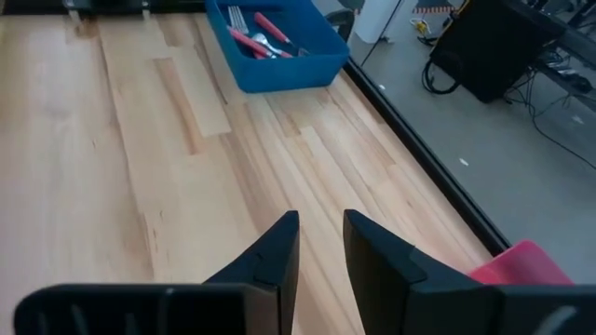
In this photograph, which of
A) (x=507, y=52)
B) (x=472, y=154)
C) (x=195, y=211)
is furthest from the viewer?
(x=507, y=52)

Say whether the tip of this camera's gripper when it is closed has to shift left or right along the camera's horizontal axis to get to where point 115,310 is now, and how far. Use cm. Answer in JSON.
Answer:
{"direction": "left", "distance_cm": 3.2}

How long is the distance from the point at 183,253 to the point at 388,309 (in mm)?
277

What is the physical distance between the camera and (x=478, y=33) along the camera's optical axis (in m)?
2.035

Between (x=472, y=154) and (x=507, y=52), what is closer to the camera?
(x=472, y=154)

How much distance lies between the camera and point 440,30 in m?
2.820

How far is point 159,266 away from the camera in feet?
0.961

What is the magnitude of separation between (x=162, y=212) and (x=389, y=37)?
8.603 feet

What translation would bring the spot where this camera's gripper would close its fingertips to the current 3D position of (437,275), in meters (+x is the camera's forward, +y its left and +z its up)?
(-0.047, -0.019, -0.003)

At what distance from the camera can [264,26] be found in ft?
1.912

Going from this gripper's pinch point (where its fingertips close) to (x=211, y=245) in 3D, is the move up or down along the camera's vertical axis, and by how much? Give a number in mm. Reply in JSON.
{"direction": "down", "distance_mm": 61}

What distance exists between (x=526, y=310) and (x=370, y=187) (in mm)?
386

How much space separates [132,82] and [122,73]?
2.3 cm

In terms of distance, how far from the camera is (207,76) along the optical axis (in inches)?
18.66

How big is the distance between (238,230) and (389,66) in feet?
7.231

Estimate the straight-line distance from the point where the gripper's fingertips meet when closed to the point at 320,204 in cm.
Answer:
27.3

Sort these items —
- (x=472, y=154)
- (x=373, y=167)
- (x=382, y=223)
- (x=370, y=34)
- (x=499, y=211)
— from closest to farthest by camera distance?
1. (x=382, y=223)
2. (x=373, y=167)
3. (x=499, y=211)
4. (x=472, y=154)
5. (x=370, y=34)

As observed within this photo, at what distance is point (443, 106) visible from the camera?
2.057 meters

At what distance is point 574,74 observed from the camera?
6.848 ft

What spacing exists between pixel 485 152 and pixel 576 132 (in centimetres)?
100.9

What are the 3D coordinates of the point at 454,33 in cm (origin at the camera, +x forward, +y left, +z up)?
(213.0, -113.3, 97.9)

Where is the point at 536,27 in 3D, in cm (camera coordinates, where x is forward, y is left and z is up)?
(182.7, -147.4, 87.4)

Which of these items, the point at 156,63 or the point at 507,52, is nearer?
the point at 156,63

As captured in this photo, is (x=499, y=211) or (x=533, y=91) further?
(x=533, y=91)

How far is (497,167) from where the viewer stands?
70.49 inches

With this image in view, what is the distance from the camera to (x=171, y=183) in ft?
1.148

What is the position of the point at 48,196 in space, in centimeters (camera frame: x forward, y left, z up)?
(30.9, 25.6, -2.8)
